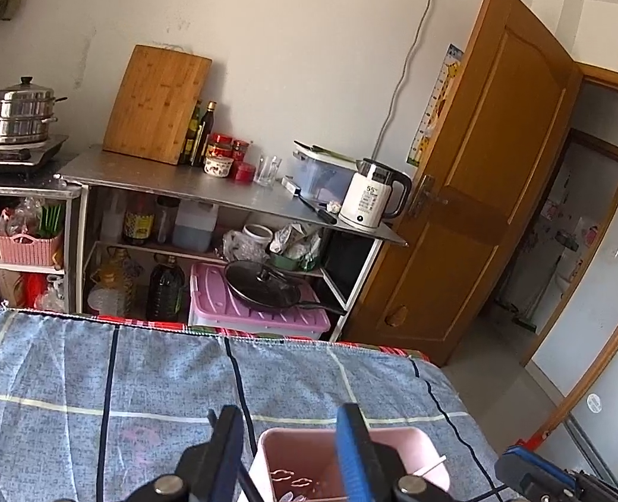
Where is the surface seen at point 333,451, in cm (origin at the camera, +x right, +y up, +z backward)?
(2.0, -15.1, -24.8)

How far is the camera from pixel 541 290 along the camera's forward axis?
3518mm

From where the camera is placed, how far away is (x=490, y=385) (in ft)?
6.877

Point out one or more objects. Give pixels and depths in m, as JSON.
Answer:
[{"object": "cutting board", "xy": [156, 103], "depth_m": 1.219}, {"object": "kettle", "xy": [373, 195], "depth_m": 1.240}, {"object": "steamer pot", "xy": [19, 115], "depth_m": 0.824}, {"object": "open wooden door", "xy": [489, 163], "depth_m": 1.453}]

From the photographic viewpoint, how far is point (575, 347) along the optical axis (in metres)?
2.202

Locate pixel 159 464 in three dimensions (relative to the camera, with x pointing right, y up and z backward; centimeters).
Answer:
(-14.4, -20.0, -28.4)

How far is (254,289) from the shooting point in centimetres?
131.2

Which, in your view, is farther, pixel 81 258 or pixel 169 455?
pixel 81 258

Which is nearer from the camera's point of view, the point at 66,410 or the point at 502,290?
the point at 66,410

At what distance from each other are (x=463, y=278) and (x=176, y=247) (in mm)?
1347

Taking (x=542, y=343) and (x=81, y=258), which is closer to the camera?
(x=81, y=258)

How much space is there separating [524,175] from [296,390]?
1.639 meters

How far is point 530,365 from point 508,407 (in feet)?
2.688

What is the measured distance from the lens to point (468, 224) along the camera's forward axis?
5.165 feet

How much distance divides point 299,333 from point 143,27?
1355 mm

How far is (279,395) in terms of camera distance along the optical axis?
0.443m

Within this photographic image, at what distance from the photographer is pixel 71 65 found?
1.069 m

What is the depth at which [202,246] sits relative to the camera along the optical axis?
143.6 cm
